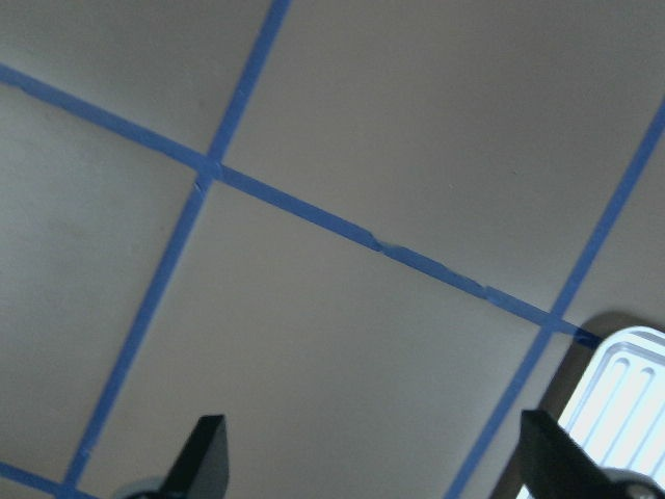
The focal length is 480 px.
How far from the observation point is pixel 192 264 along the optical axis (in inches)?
11.72

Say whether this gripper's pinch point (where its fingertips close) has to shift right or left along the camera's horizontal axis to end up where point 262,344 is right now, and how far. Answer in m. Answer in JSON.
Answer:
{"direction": "left", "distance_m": 0.058}

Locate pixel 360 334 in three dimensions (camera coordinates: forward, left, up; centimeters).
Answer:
(31.0, -1.6, -5.4)

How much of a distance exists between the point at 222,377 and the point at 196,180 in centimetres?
12.7

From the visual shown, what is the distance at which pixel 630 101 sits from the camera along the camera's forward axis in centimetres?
29.0

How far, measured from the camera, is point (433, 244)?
0.301m

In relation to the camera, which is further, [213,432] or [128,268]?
[128,268]

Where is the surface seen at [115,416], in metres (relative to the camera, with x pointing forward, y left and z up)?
(0.314, 0.142, -0.108)

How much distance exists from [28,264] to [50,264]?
13 millimetres

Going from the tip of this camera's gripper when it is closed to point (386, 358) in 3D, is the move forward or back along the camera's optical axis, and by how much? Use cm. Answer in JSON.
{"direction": "forward", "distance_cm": 15.3}

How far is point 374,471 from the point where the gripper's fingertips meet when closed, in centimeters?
19.2

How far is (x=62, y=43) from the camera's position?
0.272m

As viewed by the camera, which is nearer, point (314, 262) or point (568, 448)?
point (568, 448)

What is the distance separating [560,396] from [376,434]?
0.412ft

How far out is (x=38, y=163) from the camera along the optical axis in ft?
0.931

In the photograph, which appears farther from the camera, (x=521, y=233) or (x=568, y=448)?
(x=521, y=233)

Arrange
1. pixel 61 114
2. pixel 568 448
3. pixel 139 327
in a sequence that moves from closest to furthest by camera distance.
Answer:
pixel 568 448, pixel 61 114, pixel 139 327

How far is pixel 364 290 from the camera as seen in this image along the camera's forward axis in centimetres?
30.5

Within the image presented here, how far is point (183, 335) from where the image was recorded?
1.002ft

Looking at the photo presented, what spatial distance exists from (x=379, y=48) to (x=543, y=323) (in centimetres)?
20.1

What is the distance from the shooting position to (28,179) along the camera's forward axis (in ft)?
0.935

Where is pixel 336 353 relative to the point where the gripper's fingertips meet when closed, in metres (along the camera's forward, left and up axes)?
(0.152, 0.011, -0.010)

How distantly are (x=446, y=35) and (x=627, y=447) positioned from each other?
0.978 feet

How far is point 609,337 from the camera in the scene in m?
0.303

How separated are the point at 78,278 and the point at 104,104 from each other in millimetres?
106

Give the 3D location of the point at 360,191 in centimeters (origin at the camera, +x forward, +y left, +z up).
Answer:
(29.4, -1.5, 3.5)

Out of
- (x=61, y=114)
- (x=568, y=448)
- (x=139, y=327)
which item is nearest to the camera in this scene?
(x=568, y=448)
